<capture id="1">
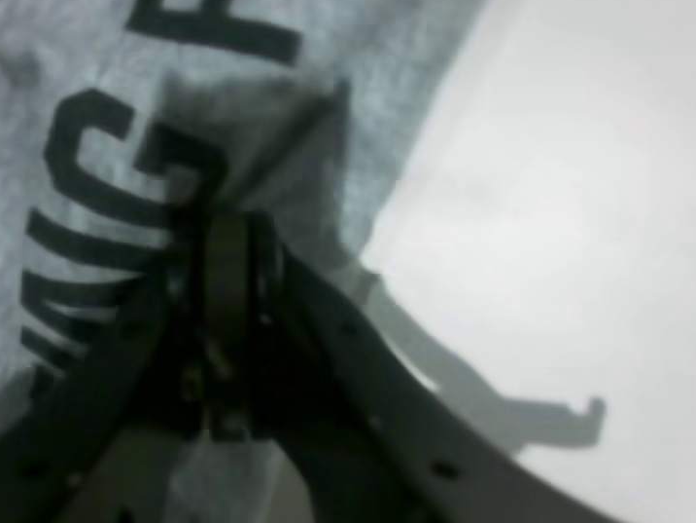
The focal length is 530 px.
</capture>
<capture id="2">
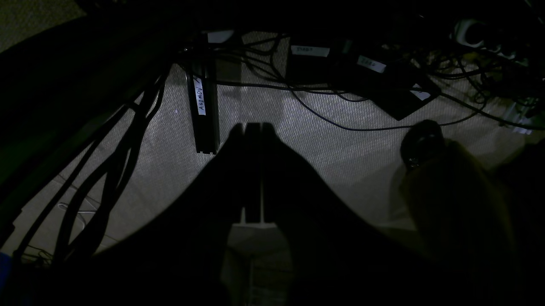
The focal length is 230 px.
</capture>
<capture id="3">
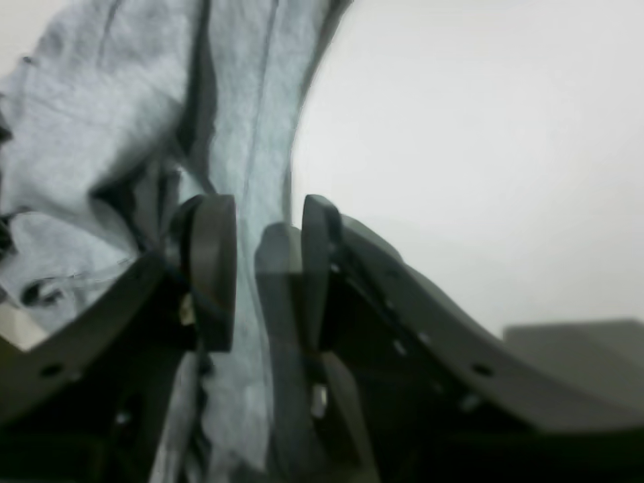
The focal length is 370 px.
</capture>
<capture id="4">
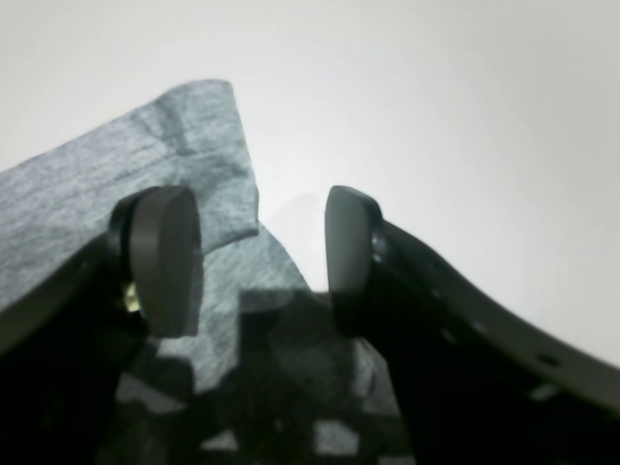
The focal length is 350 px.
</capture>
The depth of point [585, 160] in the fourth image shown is 13.3 cm.
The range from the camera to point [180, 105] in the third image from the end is 63.4 cm.
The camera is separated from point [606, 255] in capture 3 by 9.8 cm.
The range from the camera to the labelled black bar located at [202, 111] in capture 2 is 62.6 cm.
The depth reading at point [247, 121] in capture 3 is 13.1 cm.
